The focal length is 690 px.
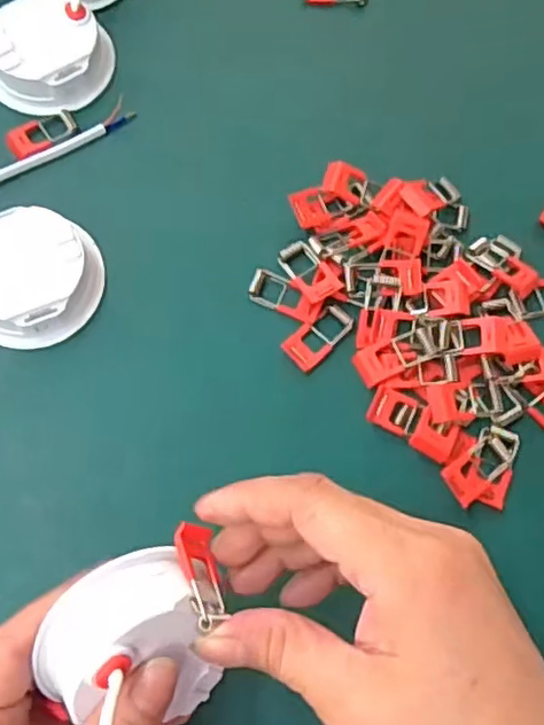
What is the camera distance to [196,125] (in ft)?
1.238

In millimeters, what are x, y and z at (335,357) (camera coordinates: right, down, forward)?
(31, -3, 340)

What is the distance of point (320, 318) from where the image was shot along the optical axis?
0.346 m

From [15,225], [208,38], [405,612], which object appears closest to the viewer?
[405,612]

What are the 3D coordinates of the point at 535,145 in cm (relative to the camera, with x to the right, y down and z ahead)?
(14.4, -11.9, 39.2)

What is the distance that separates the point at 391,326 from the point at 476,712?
0.627 ft

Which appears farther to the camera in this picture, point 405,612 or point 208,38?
point 208,38

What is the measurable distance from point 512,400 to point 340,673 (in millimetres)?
180

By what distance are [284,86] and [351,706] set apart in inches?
12.58

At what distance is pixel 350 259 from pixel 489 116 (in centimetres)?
12.7

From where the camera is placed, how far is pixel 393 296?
34.7cm

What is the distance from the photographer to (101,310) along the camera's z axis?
342 mm

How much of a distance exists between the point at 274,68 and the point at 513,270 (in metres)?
0.175

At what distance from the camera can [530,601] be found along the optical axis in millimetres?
313

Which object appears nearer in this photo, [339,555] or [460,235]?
[339,555]

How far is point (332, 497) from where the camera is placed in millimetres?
212

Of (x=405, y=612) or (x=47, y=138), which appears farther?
(x=47, y=138)

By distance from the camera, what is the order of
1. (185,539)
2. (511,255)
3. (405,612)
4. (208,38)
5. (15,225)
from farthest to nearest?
(208,38) → (511,255) → (15,225) → (185,539) → (405,612)

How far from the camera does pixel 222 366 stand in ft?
1.112

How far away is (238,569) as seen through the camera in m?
0.255

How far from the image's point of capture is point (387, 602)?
19.6 cm

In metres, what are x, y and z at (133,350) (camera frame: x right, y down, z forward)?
(-0.068, -0.006, 0.338)

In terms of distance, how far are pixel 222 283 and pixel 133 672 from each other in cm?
19.1
